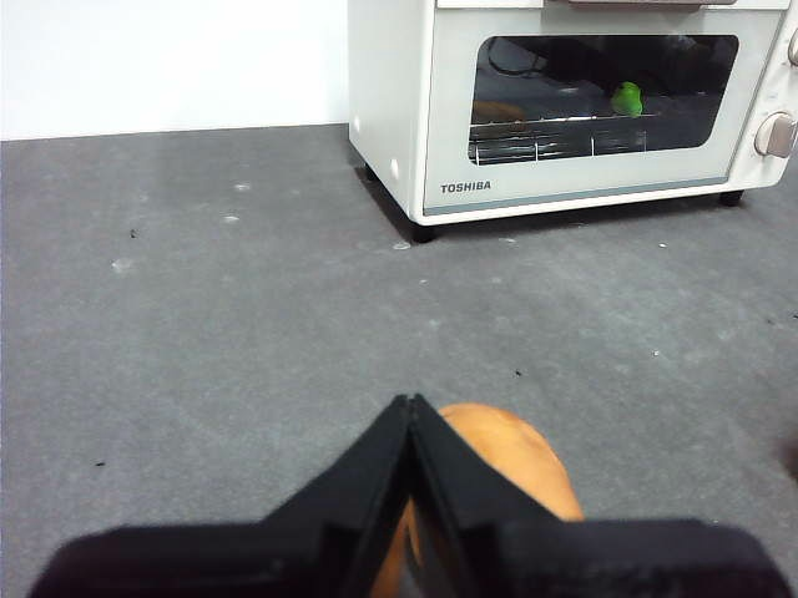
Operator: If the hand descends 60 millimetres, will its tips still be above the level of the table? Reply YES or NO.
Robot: YES.
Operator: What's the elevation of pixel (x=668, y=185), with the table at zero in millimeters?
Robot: ~37 millimetres.
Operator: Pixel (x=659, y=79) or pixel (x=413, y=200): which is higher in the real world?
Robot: Pixel (x=659, y=79).
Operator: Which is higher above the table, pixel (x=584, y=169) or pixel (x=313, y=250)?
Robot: Pixel (x=584, y=169).
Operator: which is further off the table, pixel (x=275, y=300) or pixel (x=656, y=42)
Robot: Pixel (x=656, y=42).
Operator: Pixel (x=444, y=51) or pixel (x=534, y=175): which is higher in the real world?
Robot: Pixel (x=444, y=51).
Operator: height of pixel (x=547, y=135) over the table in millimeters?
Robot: ~89 millimetres.
